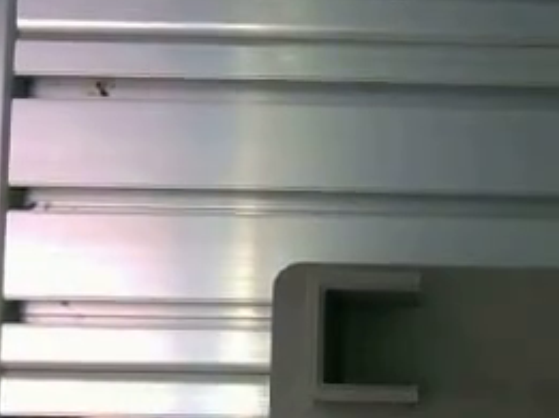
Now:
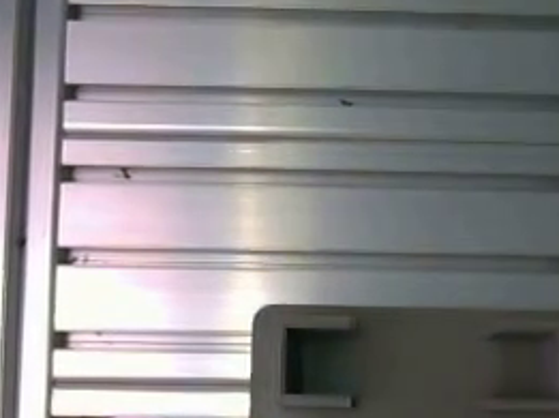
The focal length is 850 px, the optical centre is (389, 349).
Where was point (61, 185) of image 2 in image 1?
[13, 102]
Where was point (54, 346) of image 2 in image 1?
[4, 319]
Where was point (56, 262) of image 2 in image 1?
[7, 206]
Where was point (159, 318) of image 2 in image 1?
[146, 282]
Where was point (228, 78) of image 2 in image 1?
out of view
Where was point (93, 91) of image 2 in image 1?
out of view
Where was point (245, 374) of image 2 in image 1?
[262, 358]
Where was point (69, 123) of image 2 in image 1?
[24, 19]
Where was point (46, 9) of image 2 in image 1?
out of view
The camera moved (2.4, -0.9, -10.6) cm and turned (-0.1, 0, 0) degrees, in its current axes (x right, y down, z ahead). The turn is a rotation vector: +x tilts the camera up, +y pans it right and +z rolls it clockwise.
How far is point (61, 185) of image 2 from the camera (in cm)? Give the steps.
In image 1: (13, 102)
Lens distortion: small
Corrected for the turn = (13, 102) rotated by (0.1, 0, 0) degrees = (13, 100)
Parallax in y = 100 − 185 = -85 px
Pixels from centre = 100 − 349 = -249 px
Depth = (focal length × move down − pixels from centre × move ahead) / parallax = (850 × (-0.9) − (-249) × (-10.6)) / (-85) = (-765 − 2639.4) / (-85) = -3404.4 / (-85) = 40.1 cm
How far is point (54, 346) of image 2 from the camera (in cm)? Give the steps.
In image 1: (4, 319)
Lens distortion: small
Corrected for the turn = (4, 319) rotated by (0.1, 0, 0) degrees = (4, 318)
Parallax in x = 4 − 54 = -50 px
Pixels from centre = 4 − 389 = -385 px
Depth = (focal length × move right − pixels from centre × move ahead) / parallax = (850 × 2.4 − (-385) × (-10.6)) / (-50) = (2040 − 4081) / (-50) = -2041 / (-50) = 40.8 cm
